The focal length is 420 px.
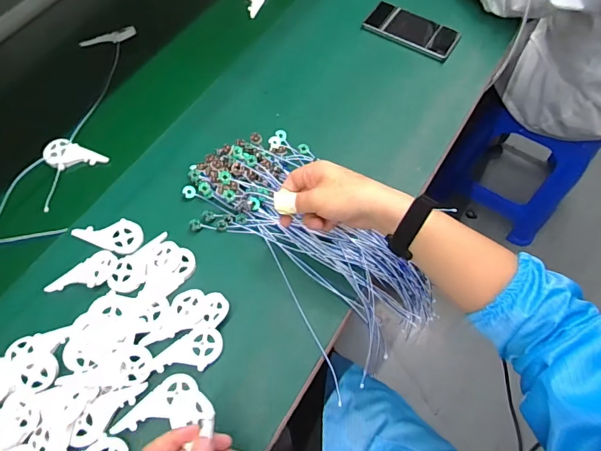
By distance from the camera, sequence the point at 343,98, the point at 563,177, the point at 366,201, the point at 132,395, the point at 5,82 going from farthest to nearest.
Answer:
the point at 5,82 → the point at 563,177 → the point at 343,98 → the point at 132,395 → the point at 366,201

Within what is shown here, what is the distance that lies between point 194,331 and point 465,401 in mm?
898

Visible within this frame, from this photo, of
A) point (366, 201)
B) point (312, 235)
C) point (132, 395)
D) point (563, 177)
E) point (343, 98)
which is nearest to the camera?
point (366, 201)

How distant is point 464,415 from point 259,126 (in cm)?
94.9

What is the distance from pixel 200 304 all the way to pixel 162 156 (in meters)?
0.236

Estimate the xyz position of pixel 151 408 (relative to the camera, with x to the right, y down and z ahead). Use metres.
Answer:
(-0.166, 0.205, 0.466)

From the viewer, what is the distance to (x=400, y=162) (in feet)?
2.143

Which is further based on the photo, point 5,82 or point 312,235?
point 5,82

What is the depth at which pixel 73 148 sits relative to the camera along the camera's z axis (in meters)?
0.641

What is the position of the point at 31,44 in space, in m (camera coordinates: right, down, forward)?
(-0.998, -0.672, 1.548)

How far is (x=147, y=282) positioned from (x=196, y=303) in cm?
7.4

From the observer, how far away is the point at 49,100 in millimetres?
1659

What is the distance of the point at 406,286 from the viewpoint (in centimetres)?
57.9

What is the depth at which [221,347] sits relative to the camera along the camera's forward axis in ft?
1.647

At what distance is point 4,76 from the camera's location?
1497mm

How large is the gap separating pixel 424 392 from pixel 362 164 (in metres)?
0.814

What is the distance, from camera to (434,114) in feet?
2.257

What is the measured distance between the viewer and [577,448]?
301 millimetres

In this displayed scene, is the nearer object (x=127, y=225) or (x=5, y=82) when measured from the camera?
(x=127, y=225)

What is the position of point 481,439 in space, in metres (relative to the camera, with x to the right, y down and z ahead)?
(0.469, 0.556, 1.081)

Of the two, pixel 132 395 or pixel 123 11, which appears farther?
pixel 123 11

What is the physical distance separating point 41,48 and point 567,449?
192.5 centimetres

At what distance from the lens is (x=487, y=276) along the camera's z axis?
0.404m
